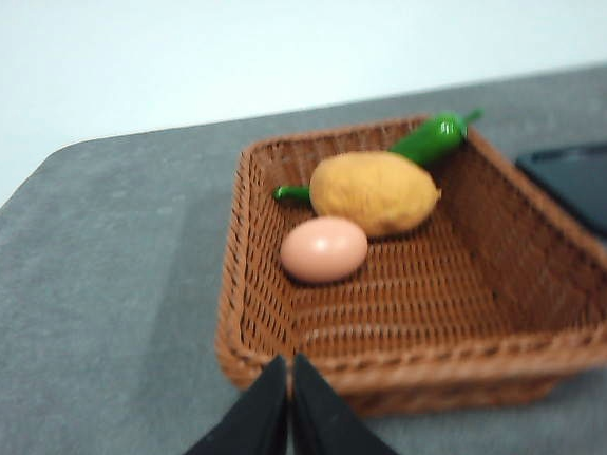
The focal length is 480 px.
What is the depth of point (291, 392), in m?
0.11
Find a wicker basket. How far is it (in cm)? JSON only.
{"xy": [262, 318], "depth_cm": 26.8}
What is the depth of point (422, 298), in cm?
30.9
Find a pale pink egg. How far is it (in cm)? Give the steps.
Position in the image: (324, 250)
Edge pixels: (281, 250), (367, 250)
Apparent size = 367 - 281 = 86 px
Real size ≈ 5.8 cm
Depth = focal length × real size / apparent size = 480 × 5.8 / 86 = 32.4 cm
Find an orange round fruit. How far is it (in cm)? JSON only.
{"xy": [374, 190], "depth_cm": 33.3}
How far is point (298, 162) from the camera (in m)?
0.44
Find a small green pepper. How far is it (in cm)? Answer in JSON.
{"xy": [430, 138], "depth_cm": 38.3}
